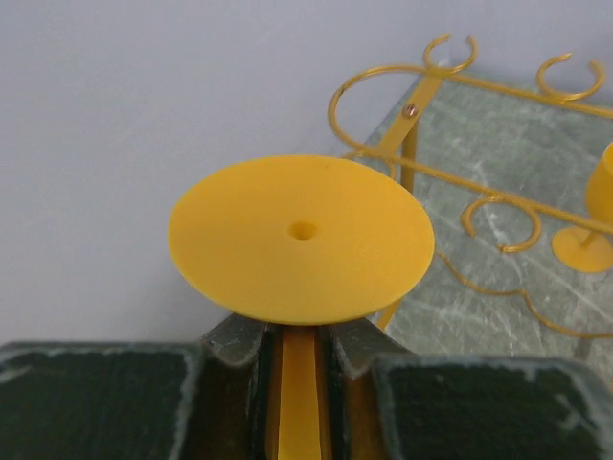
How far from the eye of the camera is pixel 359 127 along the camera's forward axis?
66.2 centimetres

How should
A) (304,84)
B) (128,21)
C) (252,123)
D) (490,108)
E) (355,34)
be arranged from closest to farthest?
(128,21) < (252,123) < (304,84) < (355,34) < (490,108)

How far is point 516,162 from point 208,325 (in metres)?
0.553

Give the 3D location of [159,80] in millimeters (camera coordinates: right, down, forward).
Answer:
(-122, -126, 311)

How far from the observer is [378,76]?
0.642 metres

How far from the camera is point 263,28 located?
1.253 feet

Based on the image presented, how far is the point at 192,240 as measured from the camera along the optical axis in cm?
10.0

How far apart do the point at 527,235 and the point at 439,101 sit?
1.096 feet

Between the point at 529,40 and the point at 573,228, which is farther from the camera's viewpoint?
the point at 529,40

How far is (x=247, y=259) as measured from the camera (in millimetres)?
97

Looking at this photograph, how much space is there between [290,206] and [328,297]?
35 mm

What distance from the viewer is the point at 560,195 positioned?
0.570 metres

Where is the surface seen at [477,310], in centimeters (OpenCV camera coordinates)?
(22.5, 10.3, 48.9)

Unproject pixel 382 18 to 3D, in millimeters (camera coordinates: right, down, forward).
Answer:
(117, -325, 565)

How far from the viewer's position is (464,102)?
0.726 metres

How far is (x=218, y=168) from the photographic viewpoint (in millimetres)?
416

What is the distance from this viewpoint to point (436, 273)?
20.84 inches

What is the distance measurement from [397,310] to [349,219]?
0.427 metres

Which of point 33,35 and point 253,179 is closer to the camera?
point 253,179

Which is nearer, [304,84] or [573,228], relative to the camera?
[304,84]

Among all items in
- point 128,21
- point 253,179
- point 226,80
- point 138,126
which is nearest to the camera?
point 253,179

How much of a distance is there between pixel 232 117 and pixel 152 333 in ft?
0.849

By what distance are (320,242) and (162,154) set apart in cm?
28.7
